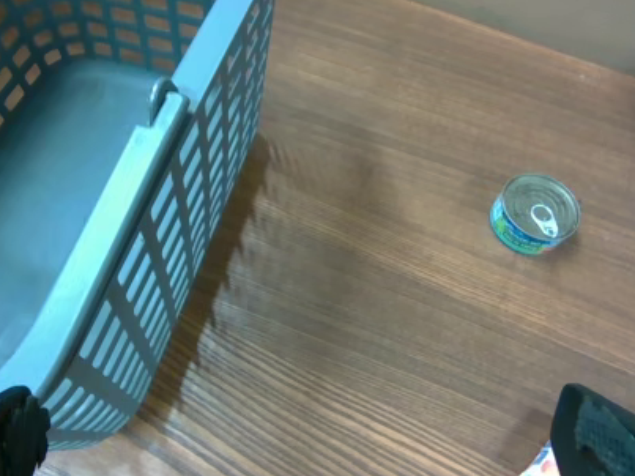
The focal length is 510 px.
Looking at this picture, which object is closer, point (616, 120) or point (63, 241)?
point (63, 241)

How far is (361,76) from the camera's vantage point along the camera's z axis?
23.61 inches

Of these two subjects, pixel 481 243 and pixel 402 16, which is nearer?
pixel 481 243

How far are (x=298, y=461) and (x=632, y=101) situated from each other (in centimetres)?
55.7

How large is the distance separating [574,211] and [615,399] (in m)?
0.170

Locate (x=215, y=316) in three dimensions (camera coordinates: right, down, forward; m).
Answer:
(-0.090, 0.068, 0.447)

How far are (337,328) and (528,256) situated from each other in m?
0.203

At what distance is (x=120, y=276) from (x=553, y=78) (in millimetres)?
585

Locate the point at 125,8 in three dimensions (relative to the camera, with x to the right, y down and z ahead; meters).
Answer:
(-0.182, -0.217, 0.472)

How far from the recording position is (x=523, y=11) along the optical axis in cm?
63.9

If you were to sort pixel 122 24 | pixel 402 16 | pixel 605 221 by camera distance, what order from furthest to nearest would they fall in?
pixel 402 16
pixel 605 221
pixel 122 24

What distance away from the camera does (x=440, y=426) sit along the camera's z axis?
41.9cm

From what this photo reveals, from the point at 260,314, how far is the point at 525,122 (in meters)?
0.373

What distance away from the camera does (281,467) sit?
0.394 m

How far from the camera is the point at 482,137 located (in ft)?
1.869

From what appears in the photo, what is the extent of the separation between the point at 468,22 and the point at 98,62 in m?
0.456

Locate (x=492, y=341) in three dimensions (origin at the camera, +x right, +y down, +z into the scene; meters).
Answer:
(0.154, 0.091, 0.458)

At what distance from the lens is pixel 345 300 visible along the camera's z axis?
18.29 inches

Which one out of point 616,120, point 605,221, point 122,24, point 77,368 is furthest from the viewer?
point 616,120

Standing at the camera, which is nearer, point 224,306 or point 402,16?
point 224,306

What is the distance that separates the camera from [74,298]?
156 mm

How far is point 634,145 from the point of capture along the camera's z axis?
0.581 meters

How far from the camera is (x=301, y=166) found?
0.531 metres
